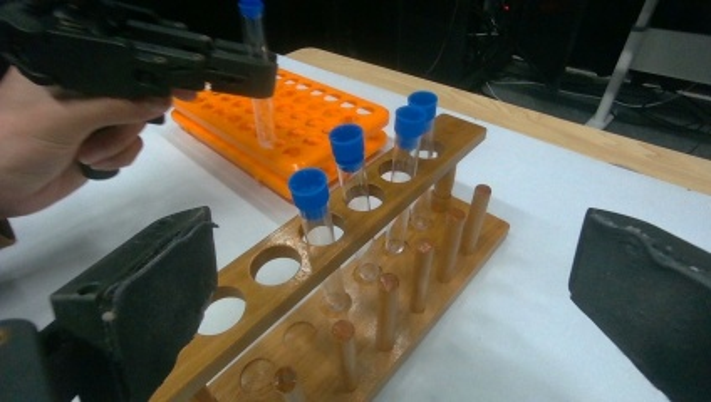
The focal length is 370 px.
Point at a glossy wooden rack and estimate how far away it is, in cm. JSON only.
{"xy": [218, 360], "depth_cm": 13.4}
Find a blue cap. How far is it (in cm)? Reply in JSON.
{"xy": [346, 134], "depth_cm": 17.4}
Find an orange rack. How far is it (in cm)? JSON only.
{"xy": [314, 106], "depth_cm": 36.4}
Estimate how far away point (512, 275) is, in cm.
25.4
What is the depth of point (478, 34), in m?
1.667
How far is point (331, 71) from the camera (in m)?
0.592
